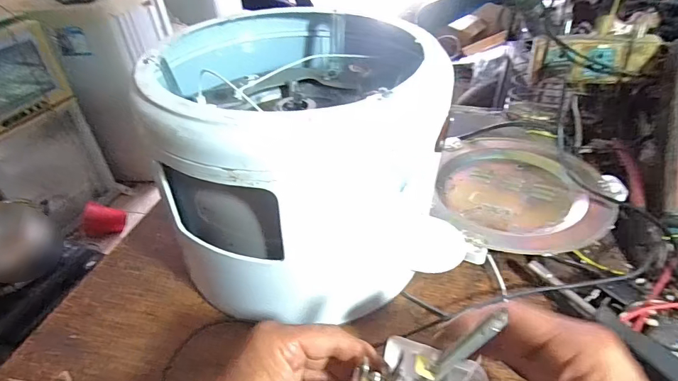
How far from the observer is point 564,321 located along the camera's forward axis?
0.24 metres

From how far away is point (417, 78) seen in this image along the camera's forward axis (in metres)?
0.30

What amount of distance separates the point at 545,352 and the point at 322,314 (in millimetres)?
173

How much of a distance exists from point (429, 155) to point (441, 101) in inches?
1.72

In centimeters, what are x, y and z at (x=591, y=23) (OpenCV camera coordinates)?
(33.9, -22.5, 56.3)

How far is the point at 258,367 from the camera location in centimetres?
24.7

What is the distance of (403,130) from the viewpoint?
0.28 m

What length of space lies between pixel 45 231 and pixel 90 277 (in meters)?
1.02

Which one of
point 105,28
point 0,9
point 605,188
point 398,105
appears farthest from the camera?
point 105,28

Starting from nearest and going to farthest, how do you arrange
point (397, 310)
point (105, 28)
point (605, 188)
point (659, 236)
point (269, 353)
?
point (269, 353) < point (397, 310) < point (659, 236) < point (605, 188) < point (105, 28)

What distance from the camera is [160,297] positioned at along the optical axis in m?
0.39

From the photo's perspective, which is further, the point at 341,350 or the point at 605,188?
the point at 605,188

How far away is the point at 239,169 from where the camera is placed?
0.824ft

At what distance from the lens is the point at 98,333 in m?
0.35

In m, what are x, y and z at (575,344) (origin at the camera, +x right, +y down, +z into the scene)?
(0.125, 0.082, 0.223)

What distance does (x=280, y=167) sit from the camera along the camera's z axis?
0.25 metres

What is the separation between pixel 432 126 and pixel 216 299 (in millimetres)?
243

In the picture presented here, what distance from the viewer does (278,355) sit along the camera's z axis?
25.1 centimetres

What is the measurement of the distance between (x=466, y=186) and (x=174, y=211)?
1.127 feet

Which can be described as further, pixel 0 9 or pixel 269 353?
pixel 0 9

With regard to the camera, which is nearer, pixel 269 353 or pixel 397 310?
pixel 269 353

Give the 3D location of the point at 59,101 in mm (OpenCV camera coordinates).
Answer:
(-1015, -326, 1425)

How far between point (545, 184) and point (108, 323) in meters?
0.49
